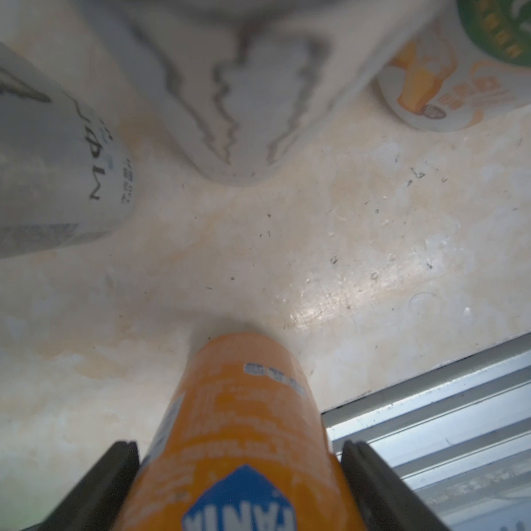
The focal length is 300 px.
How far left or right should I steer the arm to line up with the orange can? right: 0.2 centimeters
